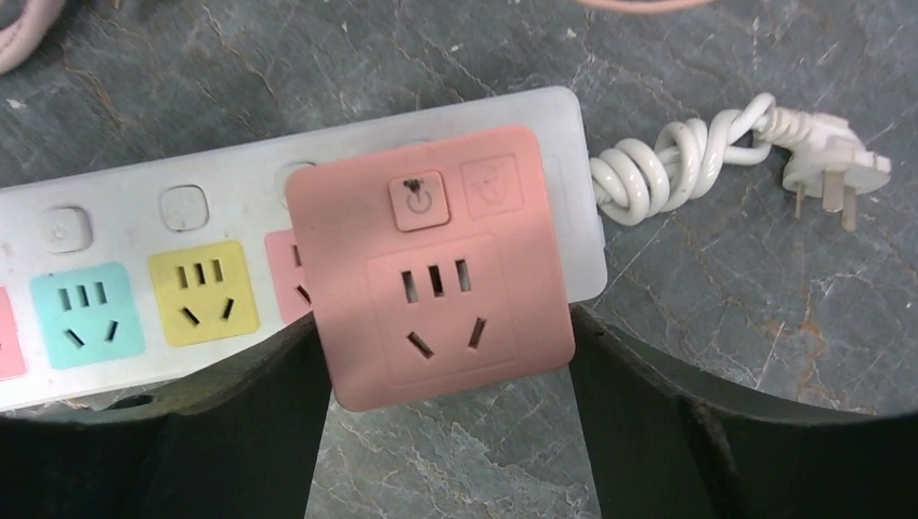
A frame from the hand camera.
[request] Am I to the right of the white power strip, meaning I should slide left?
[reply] yes
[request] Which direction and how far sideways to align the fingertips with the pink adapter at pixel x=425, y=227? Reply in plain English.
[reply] For the pink adapter at pixel x=425, y=227: 0.6 cm to the left.
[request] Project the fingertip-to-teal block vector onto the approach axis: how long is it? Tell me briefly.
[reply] Roughly 1.3 cm ahead of the tips.
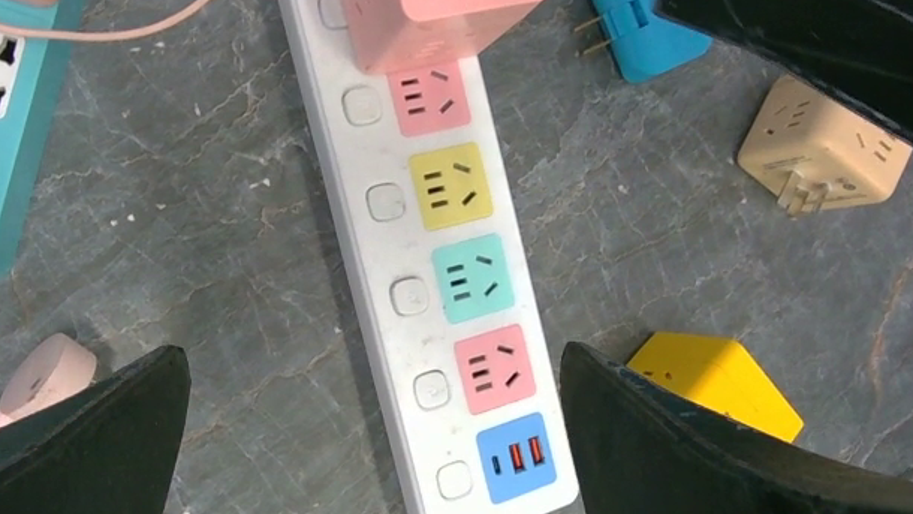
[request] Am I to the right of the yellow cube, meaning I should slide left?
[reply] no
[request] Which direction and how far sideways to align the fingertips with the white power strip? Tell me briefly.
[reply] For the white power strip: 2.0 cm to the right.
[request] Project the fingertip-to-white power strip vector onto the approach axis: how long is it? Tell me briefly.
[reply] Roughly 12.9 cm ahead of the tips.
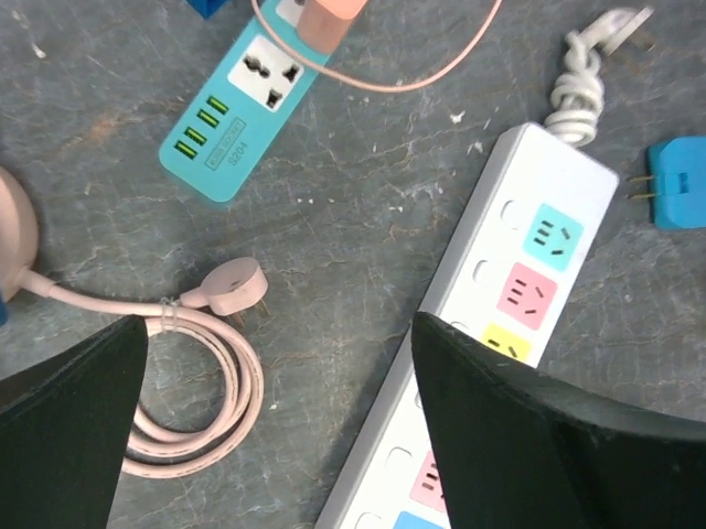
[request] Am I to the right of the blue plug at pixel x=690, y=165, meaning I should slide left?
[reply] no
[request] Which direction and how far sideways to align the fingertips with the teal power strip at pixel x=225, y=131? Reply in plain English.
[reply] For the teal power strip at pixel x=225, y=131: 3.0 cm to the left.
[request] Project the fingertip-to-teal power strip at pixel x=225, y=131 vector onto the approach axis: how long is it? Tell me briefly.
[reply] Roughly 14.8 cm ahead of the tips.
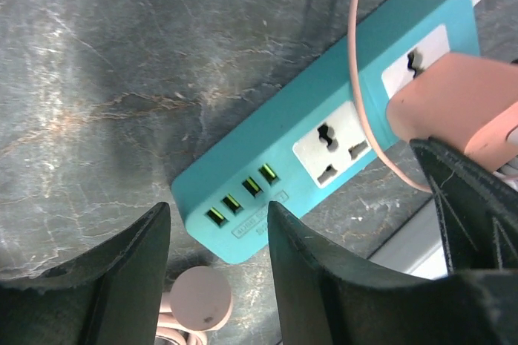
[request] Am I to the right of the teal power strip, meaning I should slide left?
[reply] no
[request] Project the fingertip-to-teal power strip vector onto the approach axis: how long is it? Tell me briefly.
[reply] Roughly 0.9 cm ahead of the tips.
